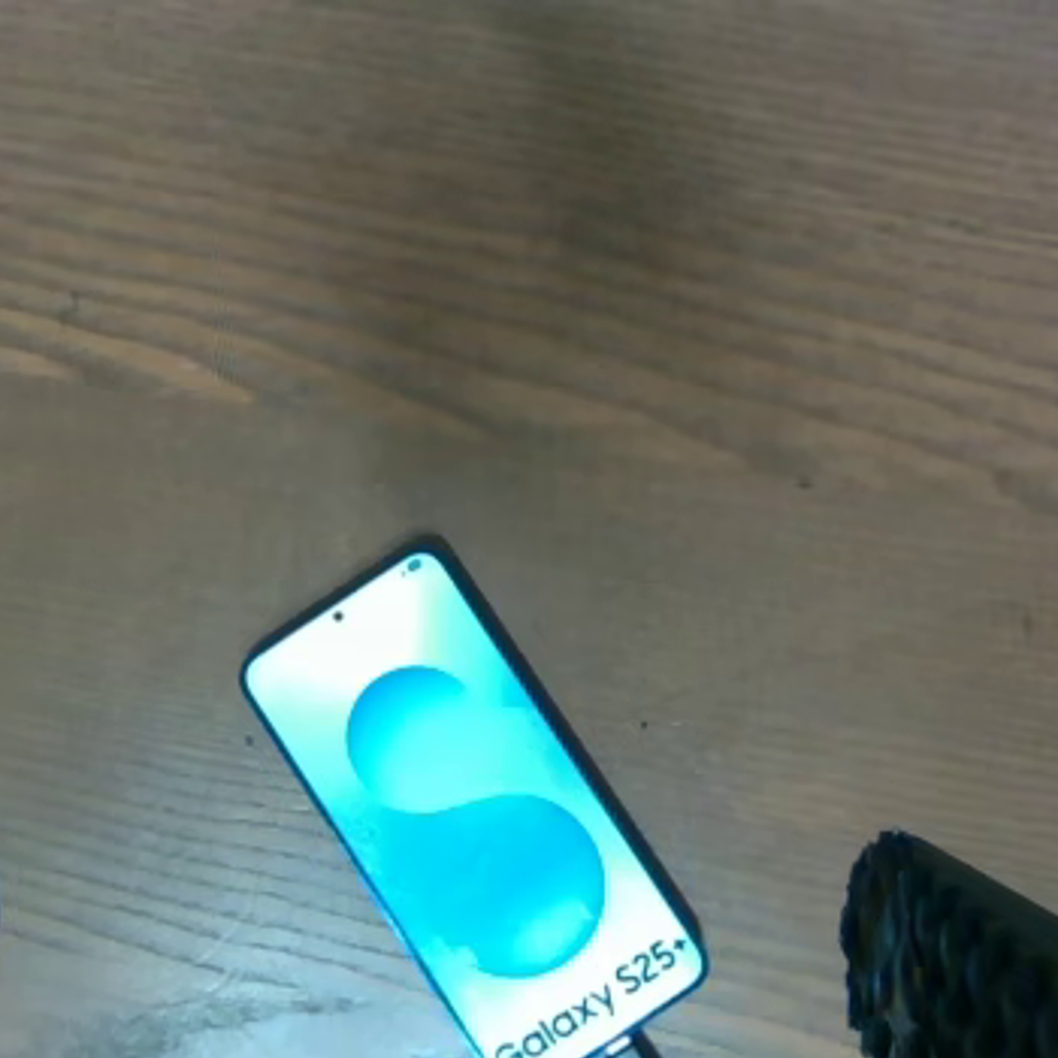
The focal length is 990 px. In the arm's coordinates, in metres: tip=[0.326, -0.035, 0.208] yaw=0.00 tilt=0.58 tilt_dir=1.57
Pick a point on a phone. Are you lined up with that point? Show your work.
Phone: at (476, 832)
Going straight down, the gripper lands at: (409, 743)
Offset right in the image ~ 0.021 m
Offset up in the image ~ -0.026 m
Image right, in the arm's axes = (cos(yaw), sin(yaw)) = (cos(0.00), sin(0.00)) = (1.000, 0.000)
Image up, in the arm's axes = (-sin(yaw), cos(yaw)) = (0.000, 1.000)
Move = offset right * image right + offset up * image up = 0.021 * (1.000, 0.000) + (-0.026) * (0.000, 1.000) = (0.021, -0.026) m
Target = tip + move = (0.326, -0.035) + (0.021, -0.026) = (0.347, -0.061) m
Length of the move = sqrt(0.021**2 + (-0.026)**2) = 0.033 m
Lined up (within 0.02 m)? 0.033 >= 0.02, so no
